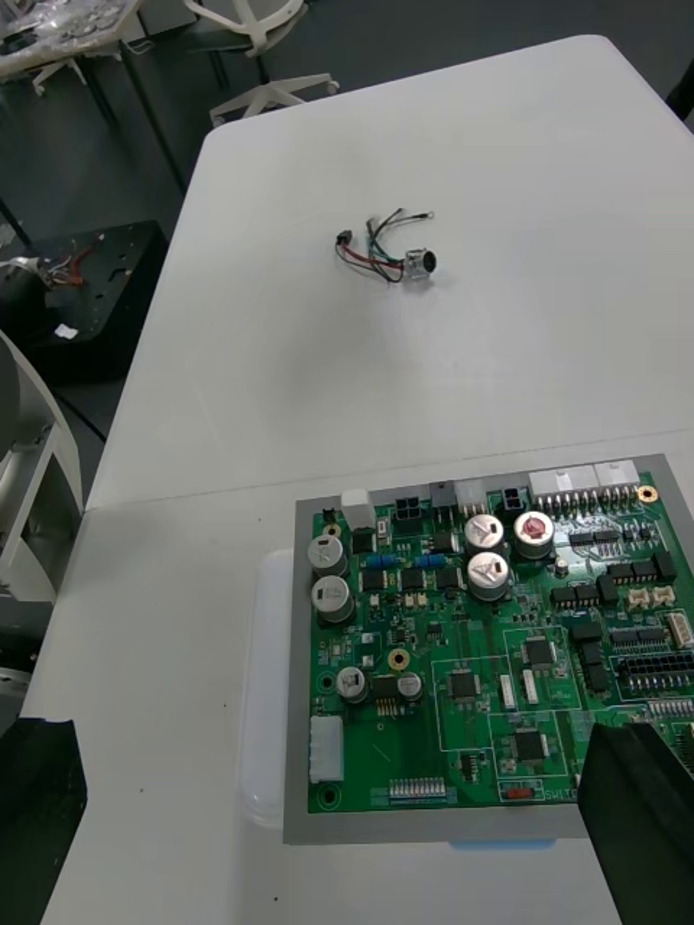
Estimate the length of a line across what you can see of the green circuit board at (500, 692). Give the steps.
Actual size ~ 13.6 cm
Edges: (491, 491), (505, 804)
Size in pixels = sqrt((505 - 491)**2 + (804 - 491)**2) = 313 px
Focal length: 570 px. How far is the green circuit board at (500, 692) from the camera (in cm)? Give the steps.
Distance from the camera = focal length * actual size / size in pixels = 570 * 13.6 / 313 = 24.8 cm
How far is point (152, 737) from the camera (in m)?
0.39
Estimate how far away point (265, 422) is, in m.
0.56
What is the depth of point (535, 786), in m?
0.21
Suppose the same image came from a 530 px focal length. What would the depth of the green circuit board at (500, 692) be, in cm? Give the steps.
Distance from the camera = focal length * actual size / size in pixels = 530 * 13.6 / 313 = 23.0 cm
